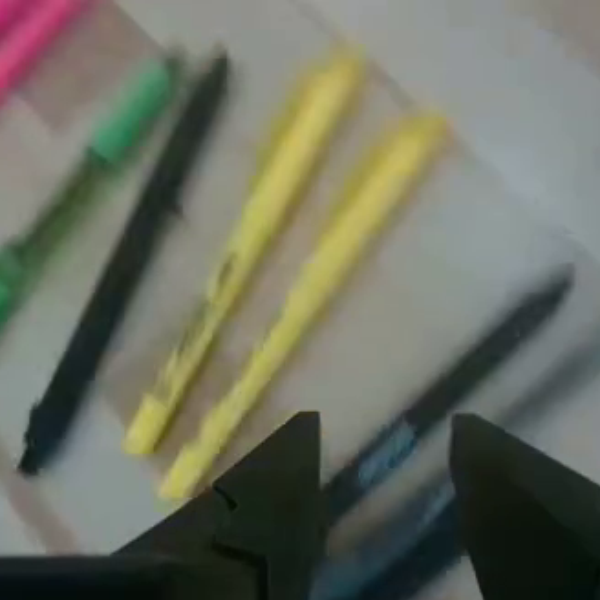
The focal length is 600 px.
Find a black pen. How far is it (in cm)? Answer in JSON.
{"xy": [119, 257], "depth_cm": 18.1}
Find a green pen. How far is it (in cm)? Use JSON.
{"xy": [46, 229], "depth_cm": 18.7}
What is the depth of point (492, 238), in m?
0.173
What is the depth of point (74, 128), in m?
0.197
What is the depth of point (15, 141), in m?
0.200
